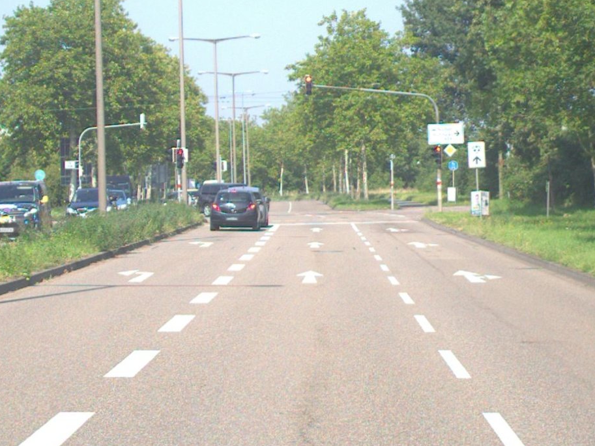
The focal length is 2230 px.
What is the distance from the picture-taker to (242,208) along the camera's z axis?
256 feet

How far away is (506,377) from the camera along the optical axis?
19114mm

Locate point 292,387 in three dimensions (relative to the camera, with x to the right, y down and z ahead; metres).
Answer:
(-0.04, 1.33, 18.17)

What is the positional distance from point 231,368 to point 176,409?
3.79 m

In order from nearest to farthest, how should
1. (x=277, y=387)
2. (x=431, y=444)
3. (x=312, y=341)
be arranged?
(x=431, y=444) → (x=277, y=387) → (x=312, y=341)

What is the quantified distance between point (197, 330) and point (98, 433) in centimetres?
1042

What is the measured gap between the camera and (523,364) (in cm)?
2042

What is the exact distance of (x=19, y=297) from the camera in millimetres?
31888

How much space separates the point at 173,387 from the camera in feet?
59.1

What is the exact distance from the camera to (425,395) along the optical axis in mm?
17659

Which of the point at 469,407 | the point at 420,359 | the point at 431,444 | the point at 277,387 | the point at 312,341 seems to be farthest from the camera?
the point at 312,341

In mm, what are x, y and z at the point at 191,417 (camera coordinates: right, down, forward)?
(-754, 1380, 15896)

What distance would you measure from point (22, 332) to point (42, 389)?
22.5ft

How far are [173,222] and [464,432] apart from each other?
4899 centimetres

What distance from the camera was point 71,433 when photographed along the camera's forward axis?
14.7 m

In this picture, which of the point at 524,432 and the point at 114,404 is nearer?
the point at 524,432

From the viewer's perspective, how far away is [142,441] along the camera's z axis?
14293mm

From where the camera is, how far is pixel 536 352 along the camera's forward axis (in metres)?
22.2

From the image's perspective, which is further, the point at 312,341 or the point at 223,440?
the point at 312,341

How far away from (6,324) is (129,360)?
531 cm

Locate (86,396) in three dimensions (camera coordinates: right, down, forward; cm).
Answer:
(-164, 134, 1734)

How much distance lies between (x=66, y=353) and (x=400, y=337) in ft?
13.7

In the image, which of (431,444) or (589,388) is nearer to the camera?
(431,444)
